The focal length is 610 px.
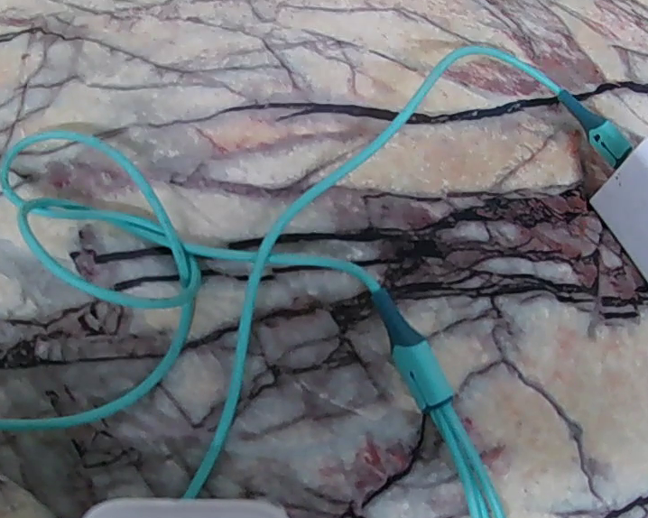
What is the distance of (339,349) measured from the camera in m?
0.20

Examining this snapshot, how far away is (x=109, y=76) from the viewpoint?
0.24 meters

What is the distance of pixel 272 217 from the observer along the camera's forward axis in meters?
0.22

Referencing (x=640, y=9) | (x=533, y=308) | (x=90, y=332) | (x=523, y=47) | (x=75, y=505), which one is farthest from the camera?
(x=640, y=9)

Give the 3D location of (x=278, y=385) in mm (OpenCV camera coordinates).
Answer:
(-15, 41, 196)

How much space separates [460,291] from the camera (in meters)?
0.22

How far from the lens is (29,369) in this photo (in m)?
0.19

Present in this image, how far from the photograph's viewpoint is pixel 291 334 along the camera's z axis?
0.668 ft

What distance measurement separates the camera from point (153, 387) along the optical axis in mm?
191

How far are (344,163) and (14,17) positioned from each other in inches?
6.92

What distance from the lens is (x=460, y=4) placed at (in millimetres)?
276

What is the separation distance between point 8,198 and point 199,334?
0.10 meters

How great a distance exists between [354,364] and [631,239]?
129 mm

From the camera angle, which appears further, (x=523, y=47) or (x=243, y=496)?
(x=523, y=47)

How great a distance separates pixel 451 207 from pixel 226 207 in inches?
3.38

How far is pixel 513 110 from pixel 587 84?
0.05 meters

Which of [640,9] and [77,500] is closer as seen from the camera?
[77,500]

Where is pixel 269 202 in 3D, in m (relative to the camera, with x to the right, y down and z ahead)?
(-0.020, -0.021, 0.222)

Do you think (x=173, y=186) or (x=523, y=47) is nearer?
(x=173, y=186)

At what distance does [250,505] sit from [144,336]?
0.13 metres

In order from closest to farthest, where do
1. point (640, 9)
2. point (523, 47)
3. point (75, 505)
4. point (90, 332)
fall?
point (75, 505)
point (90, 332)
point (523, 47)
point (640, 9)

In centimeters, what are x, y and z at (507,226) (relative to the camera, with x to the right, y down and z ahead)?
(7.3, -1.4, 22.9)

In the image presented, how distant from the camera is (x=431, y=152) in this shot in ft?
0.78
